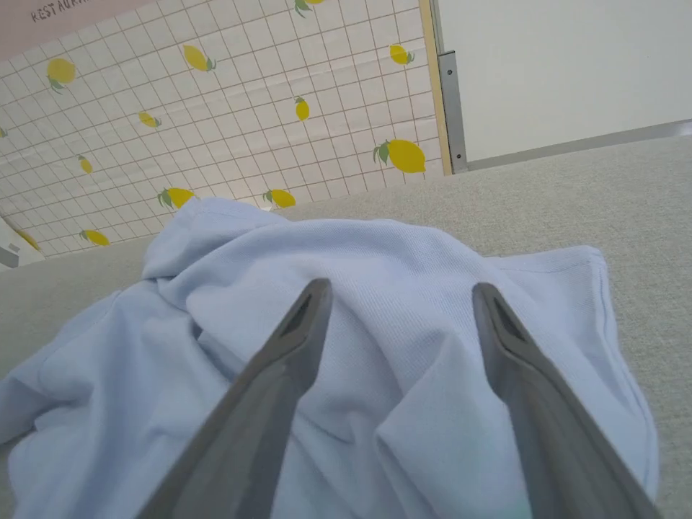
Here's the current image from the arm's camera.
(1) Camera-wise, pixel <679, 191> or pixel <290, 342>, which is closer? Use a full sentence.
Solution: Of pixel <679, 191> and pixel <290, 342>, the camera is closer to pixel <290, 342>.
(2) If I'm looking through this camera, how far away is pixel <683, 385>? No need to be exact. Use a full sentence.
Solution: Along the camera's viewing axis, pixel <683, 385> is 130 mm out.
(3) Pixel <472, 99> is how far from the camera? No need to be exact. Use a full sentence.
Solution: The distance between the lens and pixel <472, 99> is 872 mm.
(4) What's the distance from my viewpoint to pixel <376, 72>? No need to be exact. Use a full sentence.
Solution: Along the camera's viewing axis, pixel <376, 72> is 719 mm out.
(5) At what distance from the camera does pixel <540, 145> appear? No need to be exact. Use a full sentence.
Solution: As far as I can tell, pixel <540, 145> is 914 mm from the camera.
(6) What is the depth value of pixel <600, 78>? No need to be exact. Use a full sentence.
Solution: The distance between the lens and pixel <600, 78> is 793 mm.
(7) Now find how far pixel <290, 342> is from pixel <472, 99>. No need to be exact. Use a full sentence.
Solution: The vector from pixel <472, 99> to pixel <290, 342> has a length of 959 mm.
